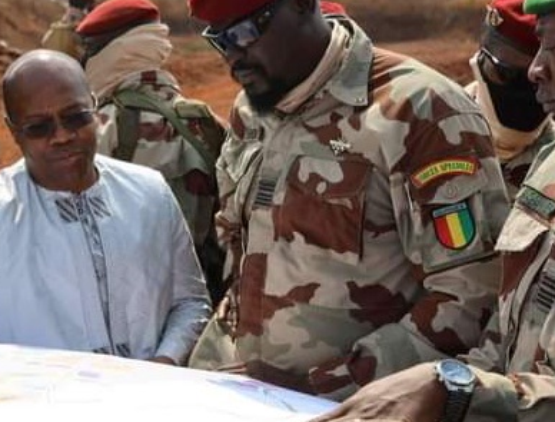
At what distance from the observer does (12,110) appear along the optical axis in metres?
2.55

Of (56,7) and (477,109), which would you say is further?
(56,7)

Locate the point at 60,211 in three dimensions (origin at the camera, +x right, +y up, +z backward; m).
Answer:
(-0.55, 0.00, -2.55)

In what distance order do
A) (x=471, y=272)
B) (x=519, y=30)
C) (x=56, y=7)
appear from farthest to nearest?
(x=56, y=7), (x=519, y=30), (x=471, y=272)

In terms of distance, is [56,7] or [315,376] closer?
[315,376]

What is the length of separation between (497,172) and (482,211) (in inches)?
4.4

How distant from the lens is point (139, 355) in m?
2.53

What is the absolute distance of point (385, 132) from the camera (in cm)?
230

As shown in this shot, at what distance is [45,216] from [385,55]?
0.93m

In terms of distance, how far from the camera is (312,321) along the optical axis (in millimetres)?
2376

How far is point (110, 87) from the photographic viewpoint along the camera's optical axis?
4.24 meters

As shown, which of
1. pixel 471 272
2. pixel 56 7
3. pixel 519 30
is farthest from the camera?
pixel 56 7

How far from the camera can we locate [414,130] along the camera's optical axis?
226cm

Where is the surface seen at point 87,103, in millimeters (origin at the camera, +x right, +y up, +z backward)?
(-476, 270, -2554)

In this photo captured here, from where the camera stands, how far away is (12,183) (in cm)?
259

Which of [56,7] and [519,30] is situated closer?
[519,30]

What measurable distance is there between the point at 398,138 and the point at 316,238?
0.30 m

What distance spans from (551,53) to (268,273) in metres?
0.93

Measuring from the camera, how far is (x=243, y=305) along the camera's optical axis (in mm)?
2527

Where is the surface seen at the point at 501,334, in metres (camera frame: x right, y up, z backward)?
(0.43, -0.24, -1.98)

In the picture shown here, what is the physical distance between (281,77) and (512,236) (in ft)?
2.50

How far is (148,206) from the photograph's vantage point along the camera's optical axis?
8.80ft

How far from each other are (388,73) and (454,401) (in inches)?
42.2
